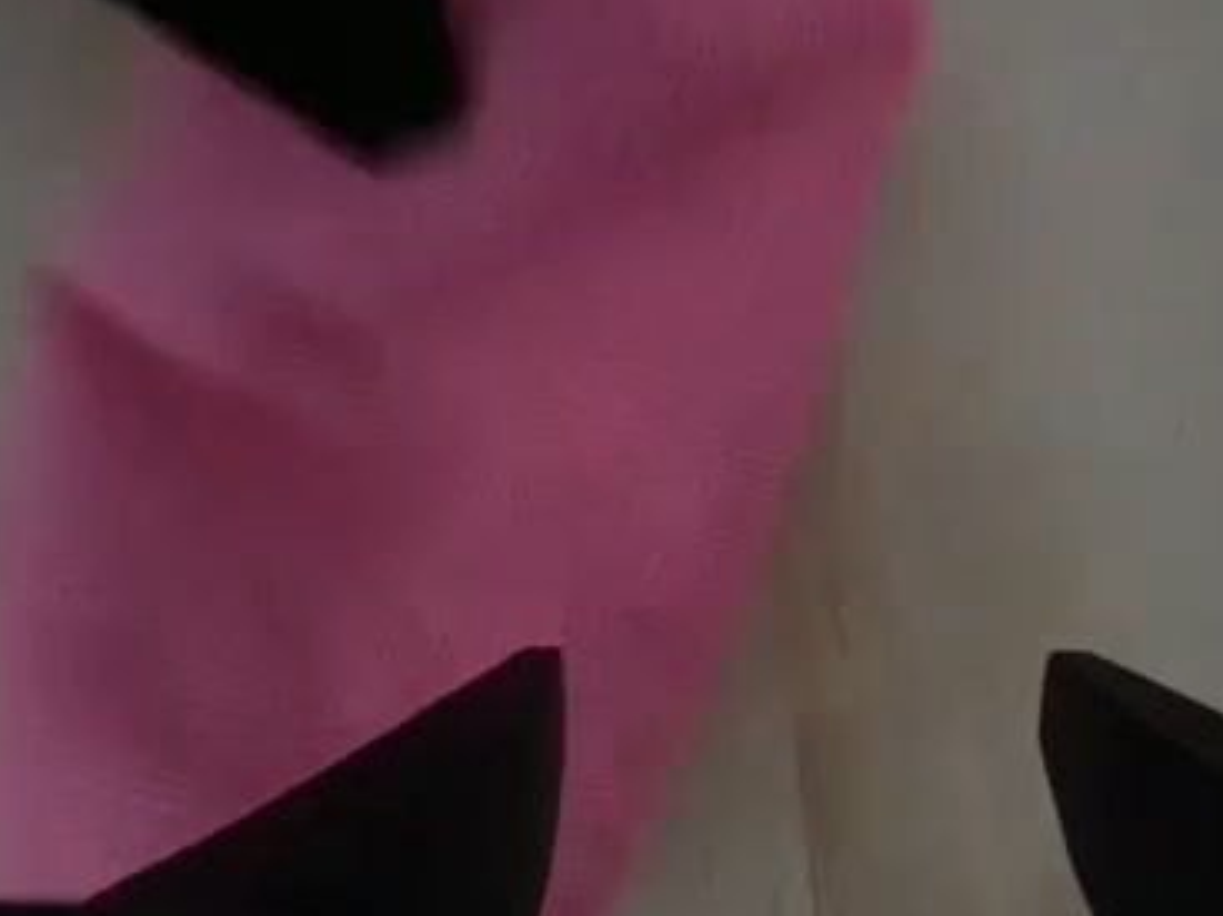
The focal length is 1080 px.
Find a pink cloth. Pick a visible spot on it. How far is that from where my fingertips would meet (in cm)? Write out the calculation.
Where the fingertips would meet: at (828, 711), depth ≈ 11.0 cm
Pink cloth: at (428, 384), depth ≈ 15.3 cm
Forward = object depth − fingertip depth = 15.3 − 11.0 = 4.3 cm
Right of the fingertips ≈ -5.3 cm
Down from the fingertips ≈ -3.9 cm
Total distance = √(forward² + right² + down²) = √(4.3² + (-5.3)² + (-3.9)²) = 7.9 cm
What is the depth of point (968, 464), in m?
0.155
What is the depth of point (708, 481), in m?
0.154
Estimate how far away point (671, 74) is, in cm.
14.5
